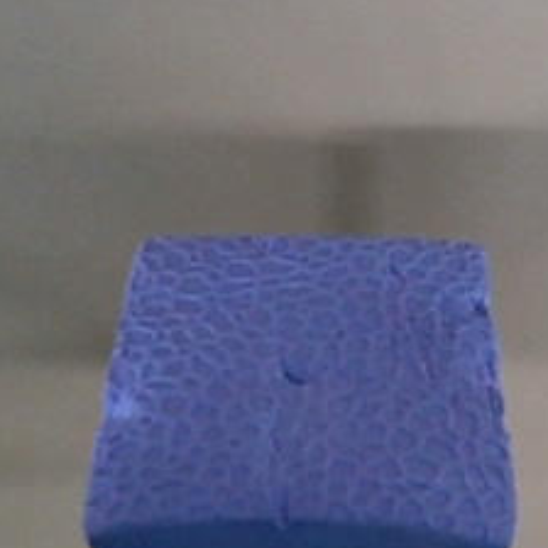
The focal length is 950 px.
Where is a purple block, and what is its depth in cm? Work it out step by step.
Pixel: (304, 463)
Opposite edges: (101, 430), (505, 430)
Size in the image = 505 - 101 = 404 px
Real size ≈ 5.6 cm
Distance = focal length * real size / size in the image = 950 * 5.6 / 404 = 13.2 cm
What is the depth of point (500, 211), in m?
0.214
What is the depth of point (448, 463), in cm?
12.7
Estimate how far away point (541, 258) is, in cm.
22.2
